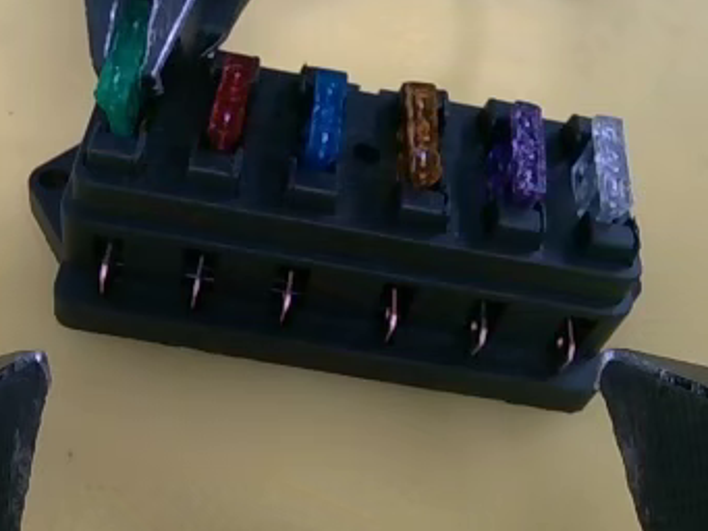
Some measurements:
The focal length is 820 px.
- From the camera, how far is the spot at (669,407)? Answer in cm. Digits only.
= 9.2
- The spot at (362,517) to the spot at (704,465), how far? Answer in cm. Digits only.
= 6.1
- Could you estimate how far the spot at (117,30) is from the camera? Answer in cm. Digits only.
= 12.6
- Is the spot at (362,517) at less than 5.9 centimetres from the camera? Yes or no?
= no
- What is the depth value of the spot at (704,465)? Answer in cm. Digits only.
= 8.5
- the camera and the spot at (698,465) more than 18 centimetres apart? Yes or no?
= no
